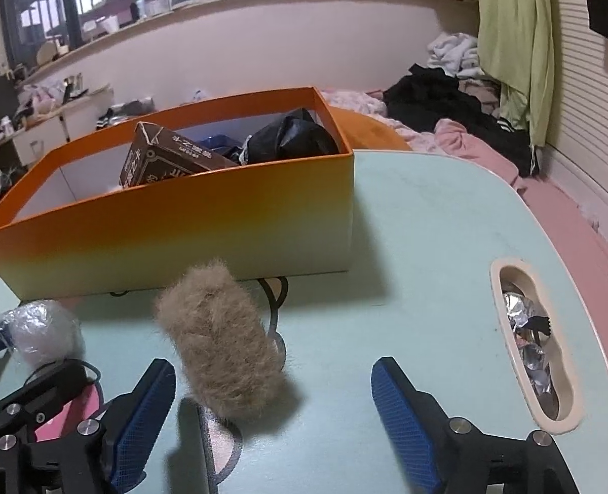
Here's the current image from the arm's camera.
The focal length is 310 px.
The spot at pixel 441,480 is at a depth of 5 centimetres.
In the real scene, the spot at pixel 220,79 and the spot at pixel 100,291 are separated by 140 centimetres, point to point.
From the camera's viewpoint, the closer of the spot at pixel 220,79 and the spot at pixel 434,70 is the spot at pixel 434,70.
The camera sees the spot at pixel 100,291 at a depth of 16 centimetres.
In the real scene, the spot at pixel 441,480 and the spot at pixel 434,70 are separated by 136 centimetres, point to point.
The range offset of the spot at pixel 230,29 beyond the spot at pixel 275,241 is 98 centimetres.
In camera coordinates, the spot at pixel 60,98 has a depth of 110 centimetres.
